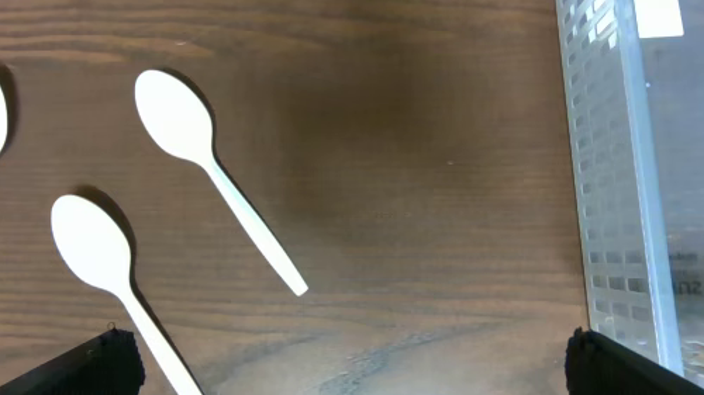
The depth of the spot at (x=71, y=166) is 293 millimeters.
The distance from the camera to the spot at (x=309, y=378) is 273 millimeters.
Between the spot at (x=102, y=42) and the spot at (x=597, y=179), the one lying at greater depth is the spot at (x=102, y=42).
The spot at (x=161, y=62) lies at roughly 302 millimeters from the camera.
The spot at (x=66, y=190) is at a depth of 291 millimeters.
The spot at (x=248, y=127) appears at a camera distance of 295 millimeters.
